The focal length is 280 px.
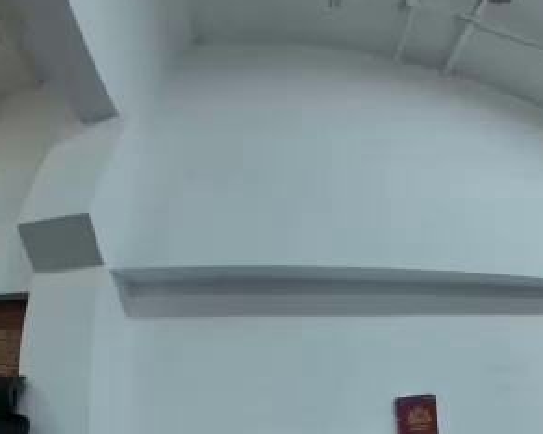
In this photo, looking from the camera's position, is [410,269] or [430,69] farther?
[430,69]

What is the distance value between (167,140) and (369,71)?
127.5 centimetres

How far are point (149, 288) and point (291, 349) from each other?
0.69 m

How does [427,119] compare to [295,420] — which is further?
[427,119]

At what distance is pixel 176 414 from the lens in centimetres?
97.1

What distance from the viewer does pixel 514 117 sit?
5.370 ft

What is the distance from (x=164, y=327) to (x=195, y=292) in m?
0.20

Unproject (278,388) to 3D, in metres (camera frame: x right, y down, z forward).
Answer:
(-0.012, 0.640, 0.969)

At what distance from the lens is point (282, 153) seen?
4.609ft

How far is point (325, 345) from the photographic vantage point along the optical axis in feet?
3.39

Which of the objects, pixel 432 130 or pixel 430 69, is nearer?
pixel 432 130

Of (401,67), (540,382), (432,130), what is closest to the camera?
(540,382)

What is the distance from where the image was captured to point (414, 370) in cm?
91.7

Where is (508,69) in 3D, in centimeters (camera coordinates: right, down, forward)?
(165.9, -135.2, 173.0)

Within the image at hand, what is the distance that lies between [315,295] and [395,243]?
403mm

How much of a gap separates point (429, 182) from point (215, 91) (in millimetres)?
1268

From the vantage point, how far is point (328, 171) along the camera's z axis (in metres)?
1.32

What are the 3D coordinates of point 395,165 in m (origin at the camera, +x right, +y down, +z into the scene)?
(0.577, -0.277, 1.330)

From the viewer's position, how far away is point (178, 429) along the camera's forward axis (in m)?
0.94

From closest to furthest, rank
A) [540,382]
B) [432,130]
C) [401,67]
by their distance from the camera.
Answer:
[540,382], [432,130], [401,67]

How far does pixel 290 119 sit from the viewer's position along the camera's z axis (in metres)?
1.54

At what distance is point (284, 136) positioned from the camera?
1.47 m

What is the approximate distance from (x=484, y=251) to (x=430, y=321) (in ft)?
1.40
